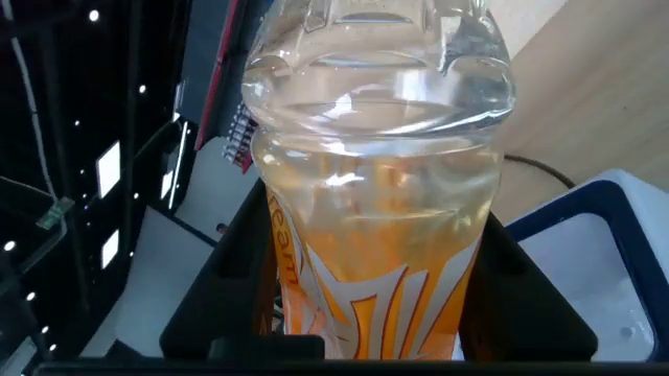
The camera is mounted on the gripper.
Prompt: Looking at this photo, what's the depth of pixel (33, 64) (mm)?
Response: Roughly 2532 mm.

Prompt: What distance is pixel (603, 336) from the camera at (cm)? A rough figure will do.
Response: Roughly 15 cm.

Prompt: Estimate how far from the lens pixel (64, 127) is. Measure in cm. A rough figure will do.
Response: Roughly 302 cm.

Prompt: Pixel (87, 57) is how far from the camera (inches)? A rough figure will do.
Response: Roughly 113 in.

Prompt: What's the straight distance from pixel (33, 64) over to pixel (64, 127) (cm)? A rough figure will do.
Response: Roughly 64 cm.

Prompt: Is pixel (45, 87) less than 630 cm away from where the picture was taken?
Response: Yes.

